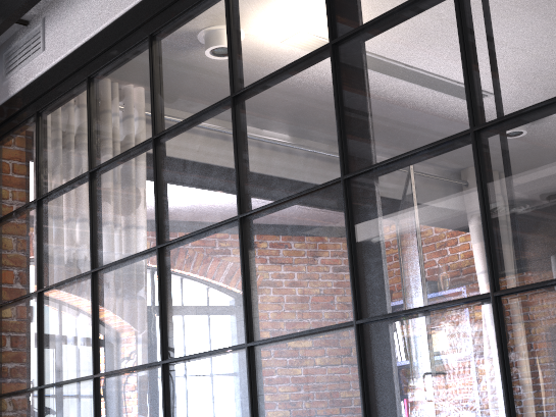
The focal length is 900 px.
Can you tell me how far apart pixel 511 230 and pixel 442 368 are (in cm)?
35

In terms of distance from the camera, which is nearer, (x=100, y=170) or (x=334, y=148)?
(x=334, y=148)

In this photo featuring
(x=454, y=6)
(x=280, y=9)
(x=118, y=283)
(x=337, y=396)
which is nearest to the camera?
(x=454, y=6)

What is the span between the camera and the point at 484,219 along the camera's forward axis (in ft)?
6.48

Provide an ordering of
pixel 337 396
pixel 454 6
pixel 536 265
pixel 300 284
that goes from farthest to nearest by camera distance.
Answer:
1. pixel 300 284
2. pixel 337 396
3. pixel 454 6
4. pixel 536 265

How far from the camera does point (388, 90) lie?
7.43 feet

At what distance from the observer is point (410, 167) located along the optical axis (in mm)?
2176

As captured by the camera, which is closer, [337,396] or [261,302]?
[337,396]

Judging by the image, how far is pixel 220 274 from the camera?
2.70m

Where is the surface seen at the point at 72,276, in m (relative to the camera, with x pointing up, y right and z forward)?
(-0.26, -0.77, 3.39)

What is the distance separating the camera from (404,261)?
216cm

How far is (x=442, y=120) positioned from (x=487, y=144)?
0.15 m

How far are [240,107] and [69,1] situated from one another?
1231 millimetres

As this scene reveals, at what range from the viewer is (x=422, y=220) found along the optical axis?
213 cm

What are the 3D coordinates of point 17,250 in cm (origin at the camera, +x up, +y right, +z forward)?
(-17, -108, 377)

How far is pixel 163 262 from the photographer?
2.94 m

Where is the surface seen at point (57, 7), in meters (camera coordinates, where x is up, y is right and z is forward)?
(0.81, -0.88, 3.67)

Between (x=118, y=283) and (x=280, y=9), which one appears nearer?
(x=280, y=9)

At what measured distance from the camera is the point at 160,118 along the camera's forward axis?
305 centimetres

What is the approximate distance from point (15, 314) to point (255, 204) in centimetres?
156

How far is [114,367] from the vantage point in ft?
10.1

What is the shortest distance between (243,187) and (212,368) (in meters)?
0.55

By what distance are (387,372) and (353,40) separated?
87 cm
